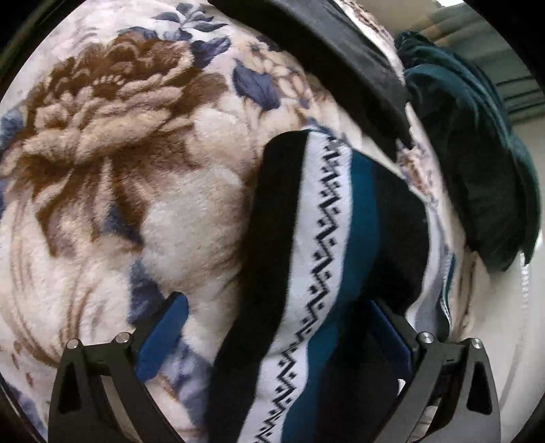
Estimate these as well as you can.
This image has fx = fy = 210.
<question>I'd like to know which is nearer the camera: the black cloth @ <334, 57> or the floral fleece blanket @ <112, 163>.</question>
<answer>floral fleece blanket</answer>
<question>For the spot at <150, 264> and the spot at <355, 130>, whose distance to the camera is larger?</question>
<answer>spot at <355, 130></answer>
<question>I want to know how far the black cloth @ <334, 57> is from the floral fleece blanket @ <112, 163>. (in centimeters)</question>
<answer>22.0</answer>
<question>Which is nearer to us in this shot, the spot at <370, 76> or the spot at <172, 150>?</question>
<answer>spot at <172, 150></answer>
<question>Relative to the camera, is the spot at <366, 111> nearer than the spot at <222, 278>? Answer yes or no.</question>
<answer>no</answer>
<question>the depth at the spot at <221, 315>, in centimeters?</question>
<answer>9.5</answer>
